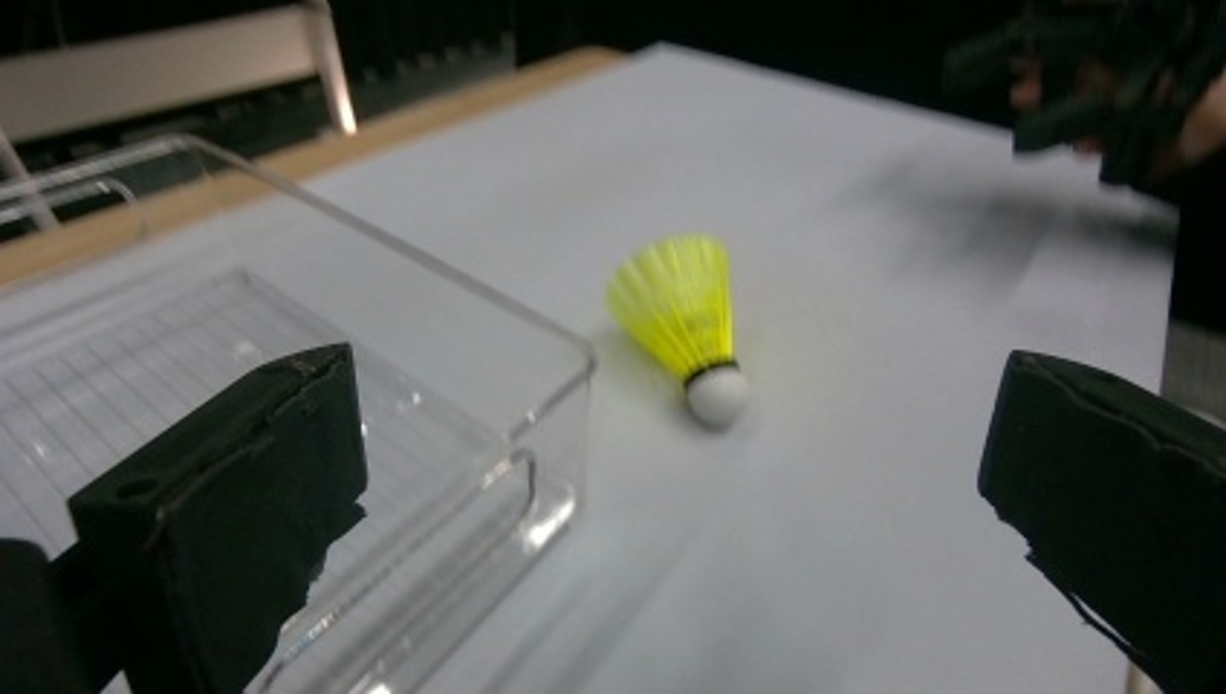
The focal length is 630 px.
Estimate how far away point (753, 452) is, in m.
0.27
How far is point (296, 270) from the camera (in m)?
0.31
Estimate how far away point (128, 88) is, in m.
1.35
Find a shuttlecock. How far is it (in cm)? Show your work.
Location: (669, 293)
Endpoints: (661, 241), (686, 398)
Size in the image = sqrt((686 - 661)^2 + (398 - 241)^2) = 159 px
Actual size: about 7.4 cm
Depth = focal length * actual size / size in the image = 630 * 7.4 / 159 = 29.3 cm
